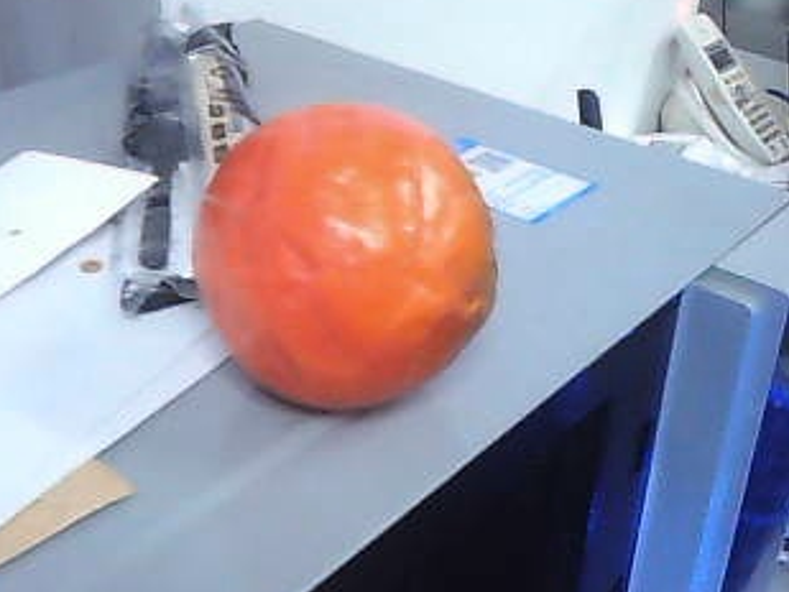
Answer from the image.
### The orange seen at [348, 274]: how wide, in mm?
73 mm, roughly.

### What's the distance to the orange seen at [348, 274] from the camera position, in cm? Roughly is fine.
Approximately 27 cm.

